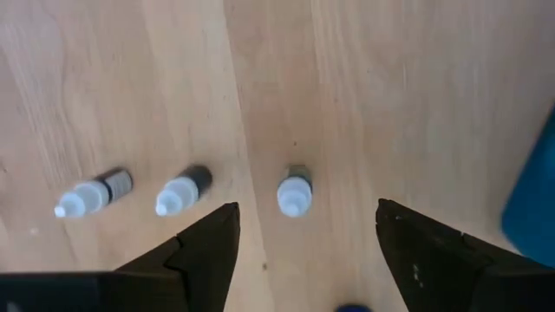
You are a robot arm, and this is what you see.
Relative to the end effector, the small white-capped bottle @ column 101, row 191 falls on the left.
Along the gripper's pointing direction, the white cap @ column 293, row 191 lies ahead of the fingertips by one inch.
